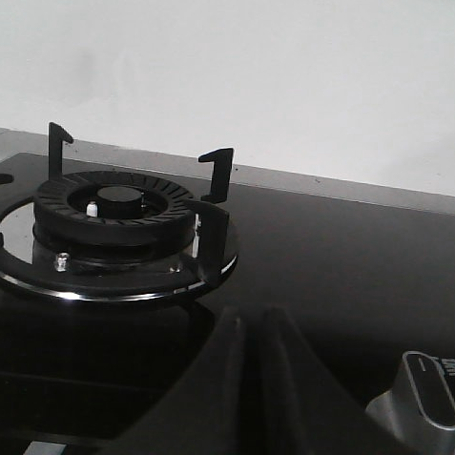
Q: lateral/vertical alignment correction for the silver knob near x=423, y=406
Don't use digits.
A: six centimetres right, six centimetres down
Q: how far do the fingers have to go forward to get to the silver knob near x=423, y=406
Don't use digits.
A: four centimetres
